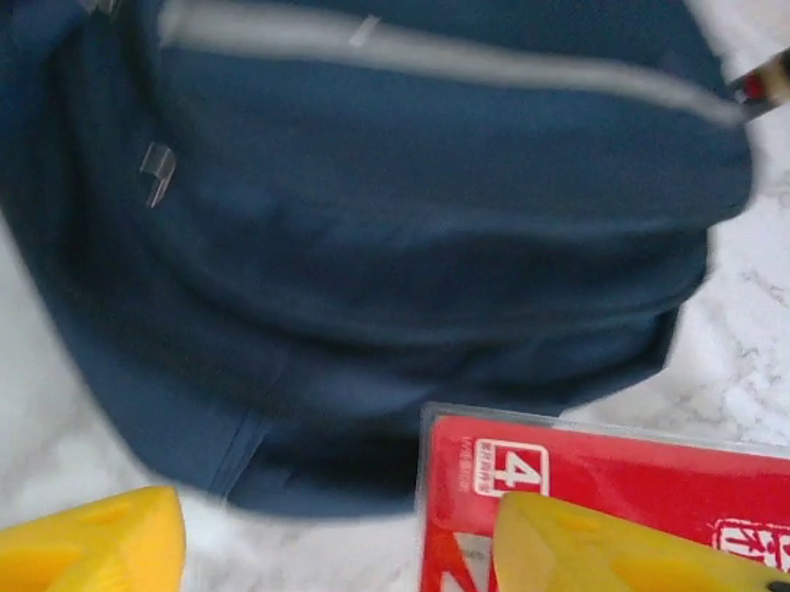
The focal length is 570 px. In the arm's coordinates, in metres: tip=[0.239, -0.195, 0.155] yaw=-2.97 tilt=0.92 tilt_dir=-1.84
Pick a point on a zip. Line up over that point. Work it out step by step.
Zip: pixel (226, 28)
Where the gripper would land: (154, 511)
Offset right in the picture ≈ -0.016 m (measured parallel to the ground, though from here the point appears right of the landing spot)
Offset up in the picture ≈ 0.130 m
Picture right, in the arm's axes = (cos(yaw), sin(yaw)) = (cos(-2.97), sin(-2.97)) = (-0.985, -0.171)
Picture up, in the arm's axes = (-sin(yaw), cos(yaw)) = (0.171, -0.985)
Move = offset right × picture right + offset up × picture up = -0.016 × (-0.985, -0.171) + 0.130 × (0.171, -0.985) = (0.038, -0.125) m
New position = tip + move = (0.239, -0.195) + (0.038, -0.125) = (0.277, -0.320) m
Length of the move = √(0.038² + (-0.125)²) = 0.131 m
Lined up before moving (within 0.02 m)? 0.131 ≥ 0.02, so no
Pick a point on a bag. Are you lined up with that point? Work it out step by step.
Bag: pixel (305, 220)
Where the gripper would land: (154, 511)
Offset right in the picture ≈ 0.015 m
Offset up in the picture ≈ 0.084 m
Picture right, in the arm's axes = (cos(yaw), sin(yaw)) = (cos(-2.97), sin(-2.97)) = (-0.985, -0.171)
Picture up, in the arm's axes = (-sin(yaw), cos(yaw)) = (0.171, -0.985)
Move = offset right × picture right + offset up × picture up = 0.015 × (-0.985, -0.171) + 0.084 × (0.171, -0.985) = (0.000, -0.085) m
New position = tip + move = (0.239, -0.195) + (0.000, -0.085) = (0.239, -0.280) m
Length of the move = √(0.000² + (-0.085)²) = 0.085 m
Lined up (within 0.02 m)? 0.085 ≥ 0.02, so no
